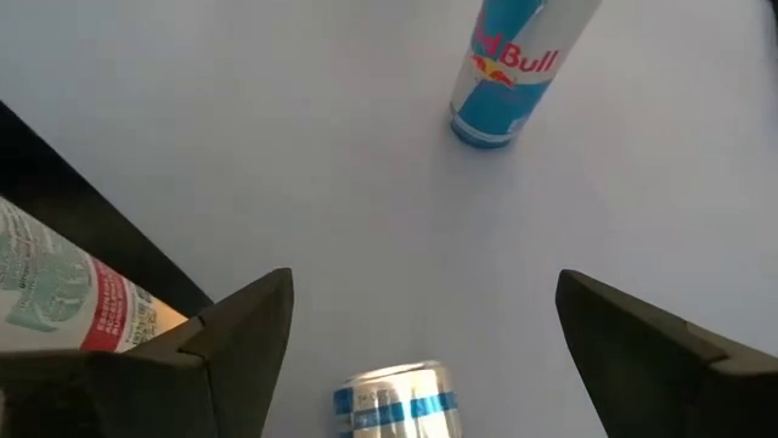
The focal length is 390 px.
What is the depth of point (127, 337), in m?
0.128
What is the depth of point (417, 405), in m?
0.151
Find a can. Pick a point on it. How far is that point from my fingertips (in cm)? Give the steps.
Where the fingertips would meet: at (434, 286), depth ≈ 10.9 cm
Can: at (528, 31), depth ≈ 18.5 cm
Ahead = object depth - fingertip depth = 18.5 - 10.9 = 7.6 cm
Right of the fingertips ≈ 5.2 cm
Down from the fingertips ≈ -10.8 cm
Total distance = √(ahead² + right² + down²) = √(7.6² + 5.2² + (-10.8)²) = 14.2 cm
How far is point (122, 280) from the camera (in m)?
0.134
